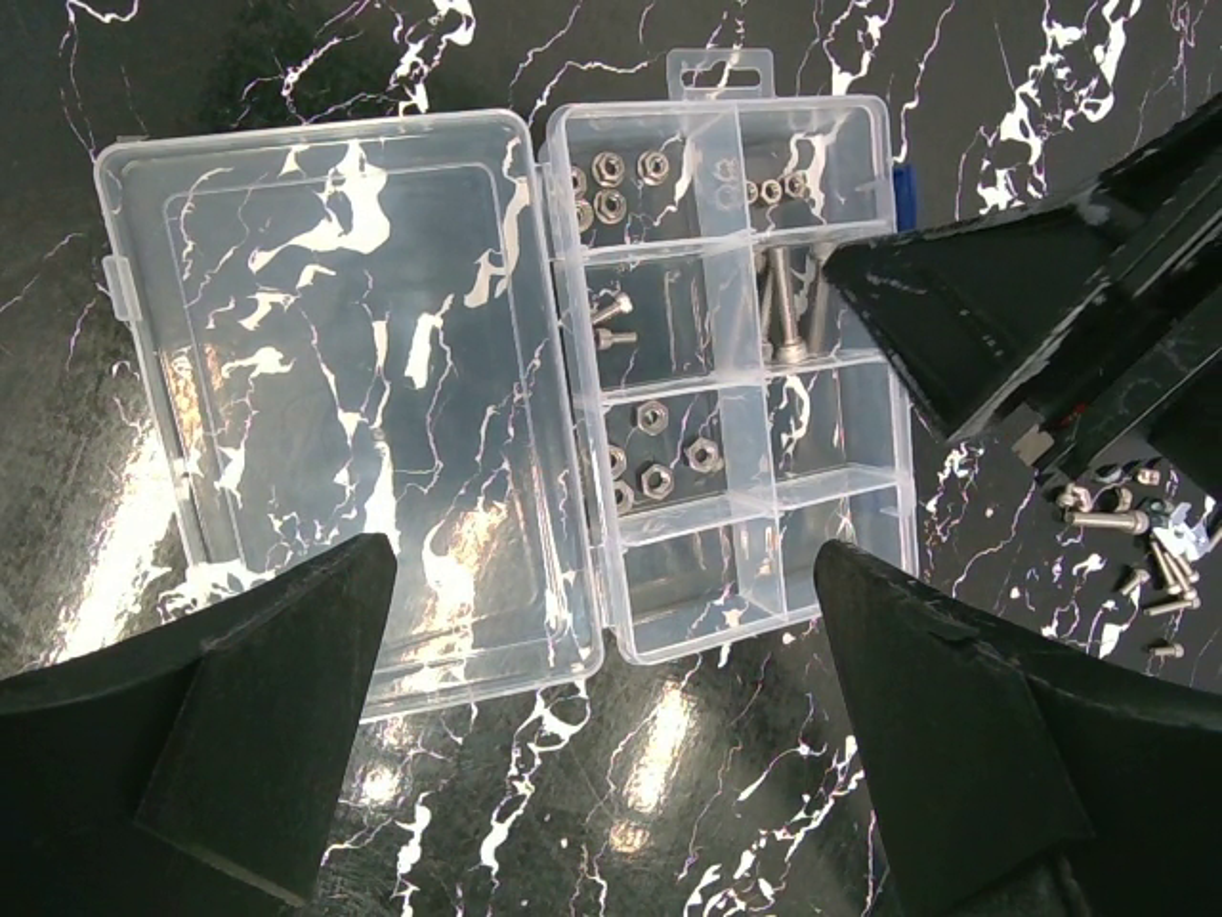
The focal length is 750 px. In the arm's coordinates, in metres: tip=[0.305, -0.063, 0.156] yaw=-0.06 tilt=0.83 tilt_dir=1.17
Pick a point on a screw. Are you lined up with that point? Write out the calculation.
Screw: pixel (1135, 524)
Spot straight below the gripper: (478, 478)
Error right in the picture ≈ 0.347 m
Error up in the picture ≈ -0.033 m
Picture right, in the arm's axes = (cos(yaw), sin(yaw)) = (cos(-0.06), sin(-0.06)) = (0.998, -0.060)
Picture up, in the arm's axes = (-sin(yaw), cos(yaw)) = (0.060, 0.998)
Move = error right × picture right + error up × picture up = 0.347 × (0.998, -0.060) + (-0.033) × (0.060, 0.998) = (0.344, -0.054) m
Target = tip + move = (0.305, -0.063) + (0.344, -0.054) = (0.649, -0.117) m
Distance to move = √(0.344² + (-0.054)²) = 0.348 m
Lined up (within 0.02 m)? 0.348 ≥ 0.02, so no
